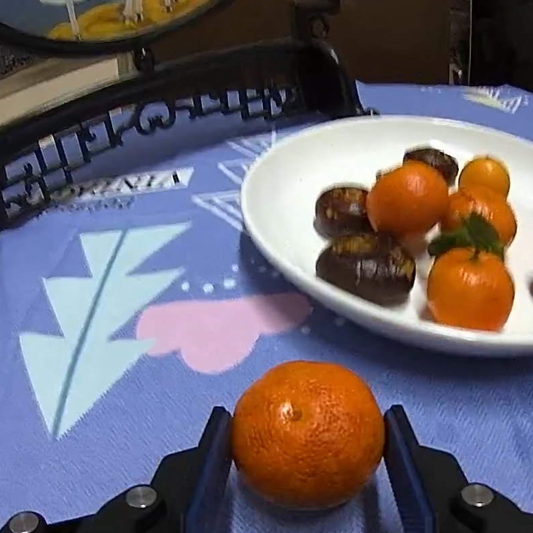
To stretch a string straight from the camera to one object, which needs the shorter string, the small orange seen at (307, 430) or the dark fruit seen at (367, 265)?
the small orange
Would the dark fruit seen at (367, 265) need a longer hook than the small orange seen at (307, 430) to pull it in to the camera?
yes
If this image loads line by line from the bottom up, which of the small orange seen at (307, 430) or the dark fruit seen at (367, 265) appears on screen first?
the small orange
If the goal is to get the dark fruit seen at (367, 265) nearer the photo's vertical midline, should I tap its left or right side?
right
